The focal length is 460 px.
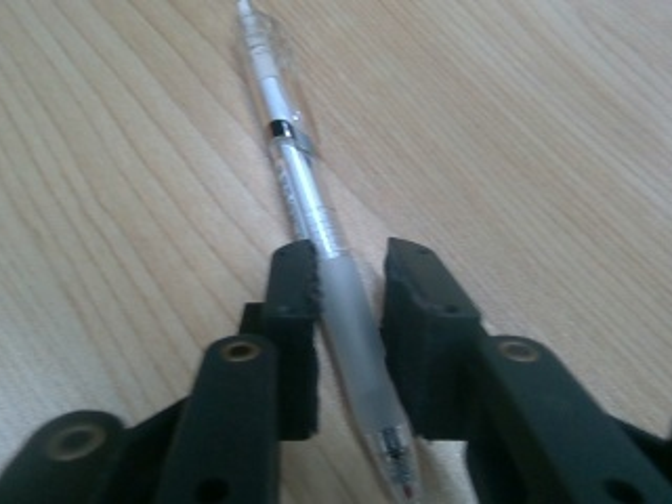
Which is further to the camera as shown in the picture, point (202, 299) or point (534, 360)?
point (202, 299)

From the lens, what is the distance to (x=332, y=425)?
0.340 ft

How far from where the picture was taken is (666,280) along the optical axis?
0.120m

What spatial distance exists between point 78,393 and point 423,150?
11.1 cm

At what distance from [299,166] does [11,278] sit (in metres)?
0.082

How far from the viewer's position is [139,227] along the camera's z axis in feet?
0.399

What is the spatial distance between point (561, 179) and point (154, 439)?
0.121 m

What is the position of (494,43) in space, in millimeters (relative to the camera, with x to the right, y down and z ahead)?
(51, -67, 149)

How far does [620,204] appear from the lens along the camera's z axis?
0.418 ft

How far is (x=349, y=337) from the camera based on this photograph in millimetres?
89

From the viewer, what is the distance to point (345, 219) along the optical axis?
0.124 meters

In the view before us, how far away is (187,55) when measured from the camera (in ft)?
0.476

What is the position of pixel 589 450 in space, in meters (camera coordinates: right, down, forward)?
(0.028, 0.022, 0.052)

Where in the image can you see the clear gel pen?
(311, 211)

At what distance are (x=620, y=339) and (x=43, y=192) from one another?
0.516 feet

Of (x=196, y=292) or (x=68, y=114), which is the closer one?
(x=196, y=292)

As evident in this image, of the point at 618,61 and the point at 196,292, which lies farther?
the point at 618,61

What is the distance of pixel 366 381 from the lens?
86 millimetres
